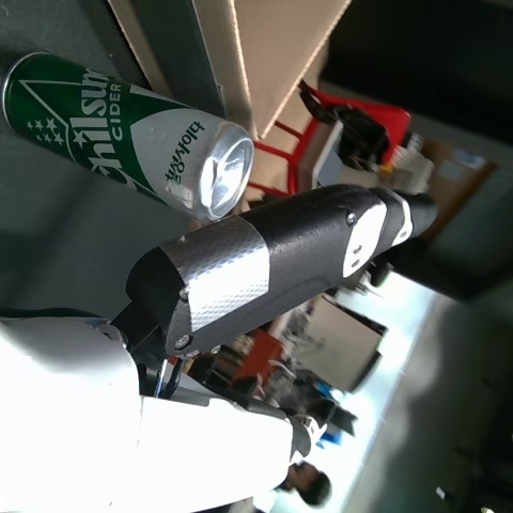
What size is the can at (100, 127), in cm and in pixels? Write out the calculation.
Actual size ≈ 13.9 cm
Endpoints: (2, 90), (245, 183)
Size in the image = √((245 − 2)² + (183 − 90)²) = 260 px
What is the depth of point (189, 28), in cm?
24.2
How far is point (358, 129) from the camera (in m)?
2.31
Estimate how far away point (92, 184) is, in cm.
32.9
